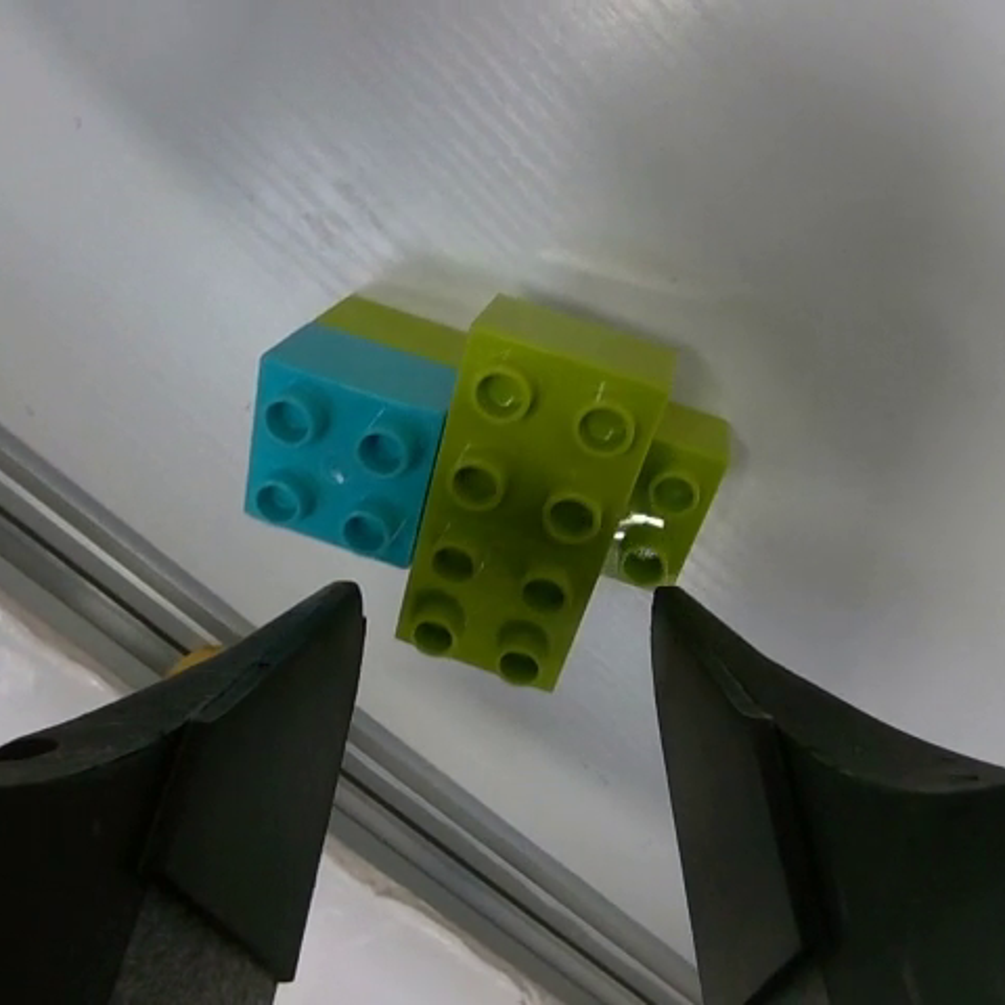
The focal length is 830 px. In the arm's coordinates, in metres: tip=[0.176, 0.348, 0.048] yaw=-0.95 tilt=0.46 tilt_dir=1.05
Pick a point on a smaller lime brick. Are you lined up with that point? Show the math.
Smaller lime brick: at (681, 472)
Going straight down, the gripper lands at: (503, 602)
Offset right in the picture ≈ 0.029 m
Offset up in the picture ≈ 0.023 m
Picture right, in the arm's axes = (cos(yaw), sin(yaw)) = (cos(-0.95), sin(-0.95)) = (0.582, -0.813)
Picture up, in the arm's axes = (-sin(yaw), cos(yaw)) = (0.813, 0.582)
Move = offset right × picture right + offset up × picture up = 0.029 × (0.582, -0.813) + 0.023 × (0.813, 0.582) = (0.036, -0.010) m
Target = tip + move = (0.176, 0.348) + (0.036, -0.010) = (0.212, 0.338) m
Distance to move = √(0.036² + (-0.010)²) = 0.037 m
Lined up (within 0.02 m)? 0.037 ≥ 0.02, so no
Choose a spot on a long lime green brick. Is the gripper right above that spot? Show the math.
Long lime green brick: at (562, 396)
Going straight down, the gripper lands at: (503, 602)
Offset right in the picture ≈ 0.011 m
Offset up in the picture ≈ 0.041 m
Picture right, in the arm's axes = (cos(yaw), sin(yaw)) = (cos(-0.95), sin(-0.95)) = (0.582, -0.813)
Picture up, in the arm's axes = (-sin(yaw), cos(yaw)) = (0.813, 0.582)
Move = offset right × picture right + offset up × picture up = 0.011 × (0.582, -0.813) + 0.041 × (0.813, 0.582) = (0.040, 0.015) m
Target = tip + move = (0.176, 0.348) + (0.040, 0.015) = (0.216, 0.363) m
Distance to move = √(0.040² + 0.015²) = 0.043 m
Lined up (within 0.02 m)? 0.043 ≥ 0.02, so no
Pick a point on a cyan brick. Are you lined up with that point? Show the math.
Cyan brick: at (352, 409)
Going straight down, the gripper lands at: (503, 602)
Offset right in the picture ≈ -0.023 m
Offset up in the picture ≈ 0.037 m
Picture right, in the arm's axes = (cos(yaw), sin(yaw)) = (cos(-0.95), sin(-0.95)) = (0.582, -0.813)
Picture up, in the arm's axes = (-sin(yaw), cos(yaw)) = (0.813, 0.582)
Move = offset right × picture right + offset up × picture up = -0.023 × (0.582, -0.813) + 0.037 × (0.813, 0.582) = (0.017, 0.040) m
Target = tip + move = (0.176, 0.348) + (0.017, 0.040) = (0.193, 0.388) m
Distance to move = √(0.017² + 0.040²) = 0.043 m
Lined up (within 0.02 m)? 0.043 ≥ 0.02, so no
